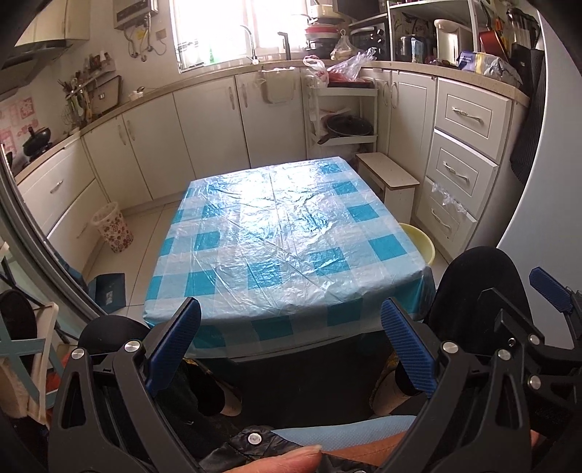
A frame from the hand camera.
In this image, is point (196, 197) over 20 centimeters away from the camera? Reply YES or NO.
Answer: YES
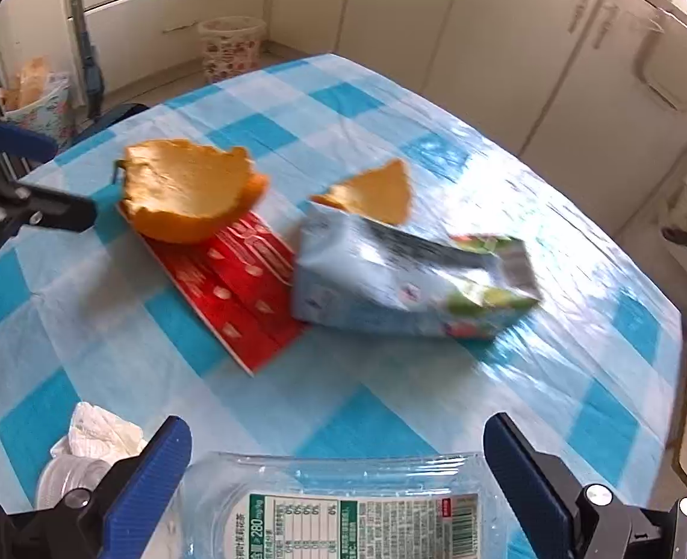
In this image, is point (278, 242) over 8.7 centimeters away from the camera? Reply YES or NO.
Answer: YES
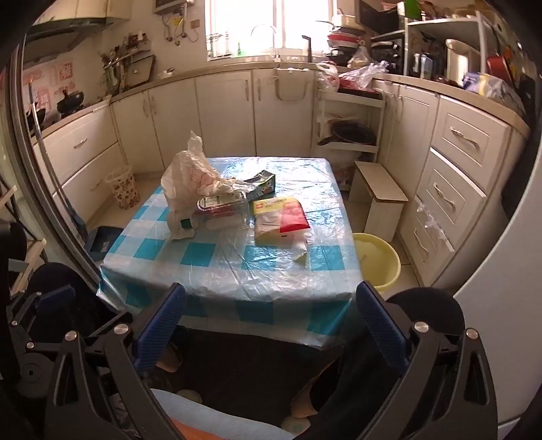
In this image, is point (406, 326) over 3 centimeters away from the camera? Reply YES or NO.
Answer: YES
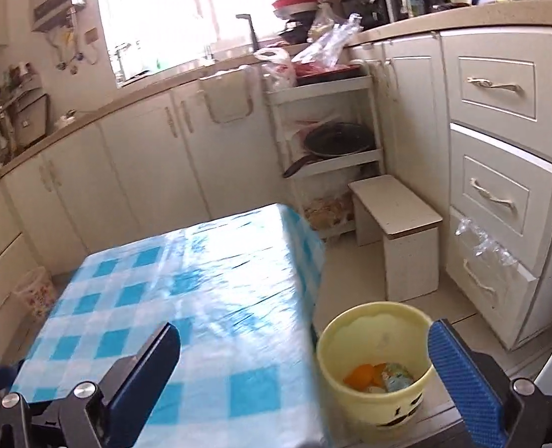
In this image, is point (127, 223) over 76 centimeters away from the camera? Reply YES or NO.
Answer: YES
